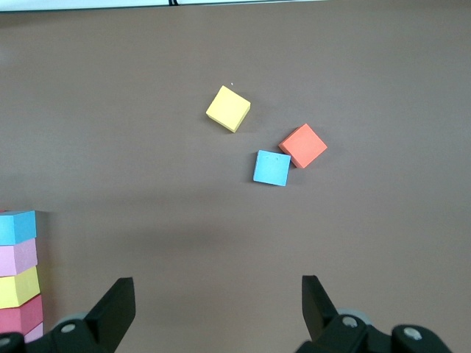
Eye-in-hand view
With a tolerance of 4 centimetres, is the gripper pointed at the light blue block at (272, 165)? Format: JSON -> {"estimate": false}
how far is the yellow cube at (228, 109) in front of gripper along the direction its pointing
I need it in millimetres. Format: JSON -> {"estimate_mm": 383}
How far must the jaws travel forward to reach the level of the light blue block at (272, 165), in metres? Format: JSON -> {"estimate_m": 0.378}
